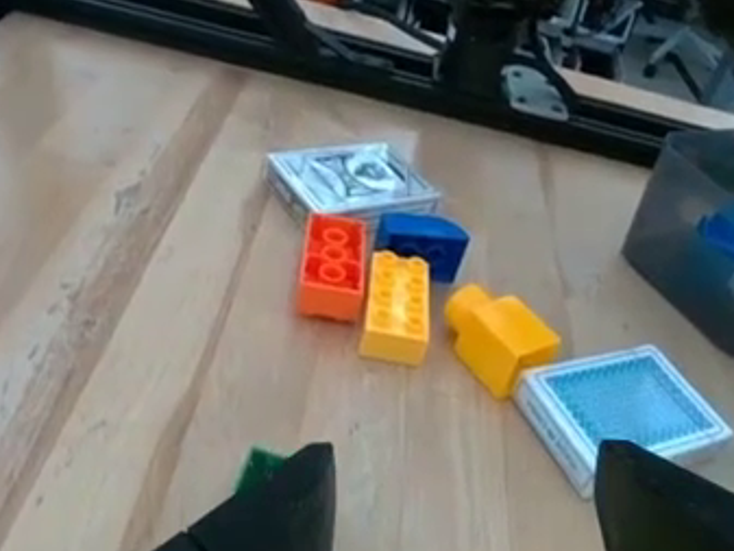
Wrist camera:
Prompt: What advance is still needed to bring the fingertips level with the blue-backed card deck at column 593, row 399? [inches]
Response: Around 8.5 inches to go.

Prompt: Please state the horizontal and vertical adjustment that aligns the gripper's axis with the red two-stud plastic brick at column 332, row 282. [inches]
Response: To center the red two-stud plastic brick at column 332, row 282 on the tool axis, the gripper moves 1.7 inches to the left and 1.5 inches down.

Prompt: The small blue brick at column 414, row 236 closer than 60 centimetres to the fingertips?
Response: Yep

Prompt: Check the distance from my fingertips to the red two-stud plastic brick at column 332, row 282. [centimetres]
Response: The red two-stud plastic brick at column 332, row 282 is 25.4 centimetres away.

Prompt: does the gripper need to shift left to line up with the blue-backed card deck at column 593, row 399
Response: Nope

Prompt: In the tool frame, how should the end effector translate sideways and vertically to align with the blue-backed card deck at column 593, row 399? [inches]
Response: To line the gripper up with the blue-backed card deck at column 593, row 399 in its own frame, it should move 3.4 inches to the right and 3.5 inches down.

